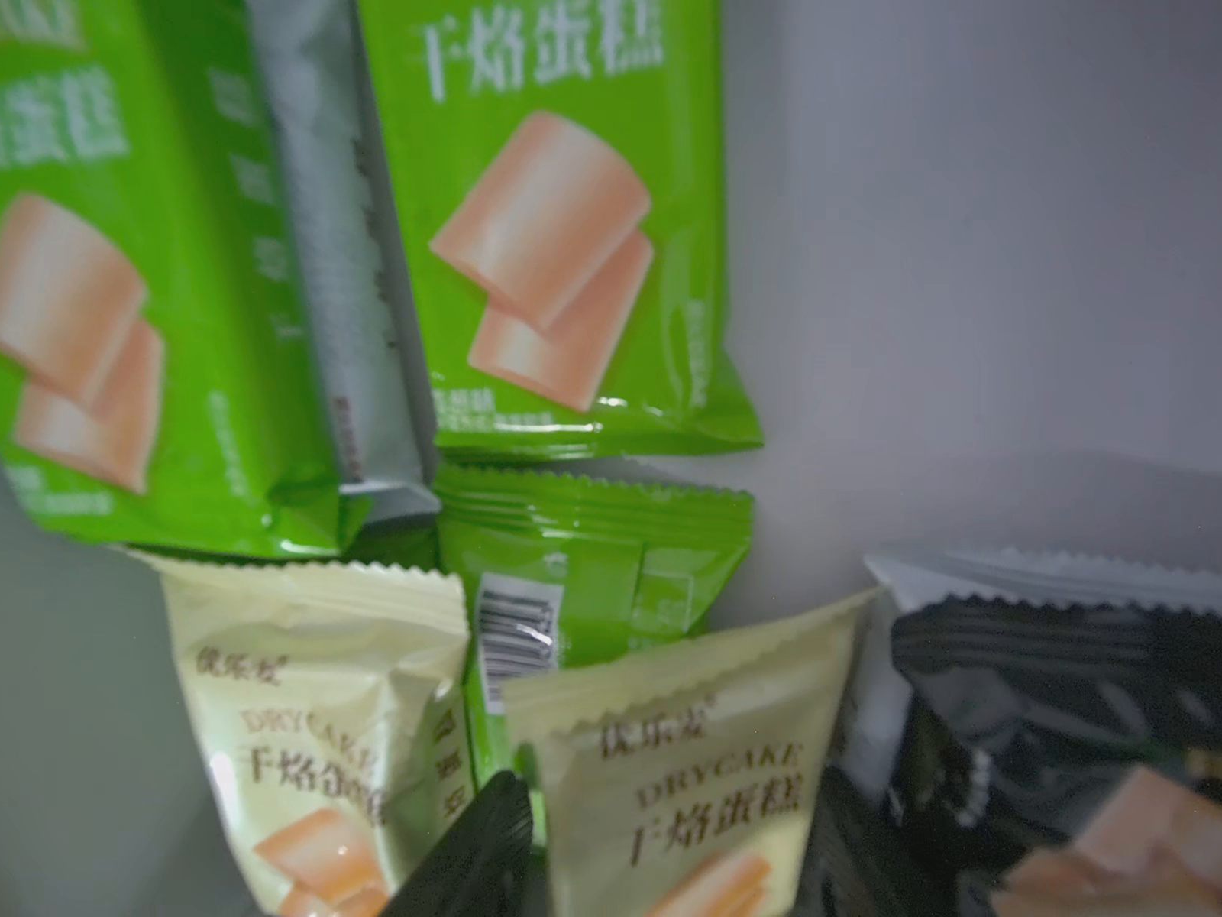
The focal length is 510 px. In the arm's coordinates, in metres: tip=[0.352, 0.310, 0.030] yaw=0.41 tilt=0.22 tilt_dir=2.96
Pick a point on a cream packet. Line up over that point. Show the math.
Cream packet: pixel (683, 778)
Where the gripper would land: (673, 770)
Gap right in the image ≈ 0.004 m
Gap up in the image ≈ 0.018 m
Image right, in the arm's axes = (cos(yaw), sin(yaw)) = (cos(0.41), sin(0.41)) = (0.917, 0.399)
Image up, in the arm's axes = (-sin(yaw), cos(yaw)) = (-0.399, 0.917)
Move = gap right * image right + gap up * image up = 0.004 * (0.917, 0.399) + 0.018 * (-0.399, 0.917) = (-0.004, 0.018) m
Target = tip + move = (0.352, 0.310) + (-0.004, 0.018) = (0.348, 0.328) m
Length of the move = sqrt((-0.004)^2 + 0.018^2) = 0.018 m
Lined up to begin with (within 0.02 m)? 0.018 < 0.02, so yes
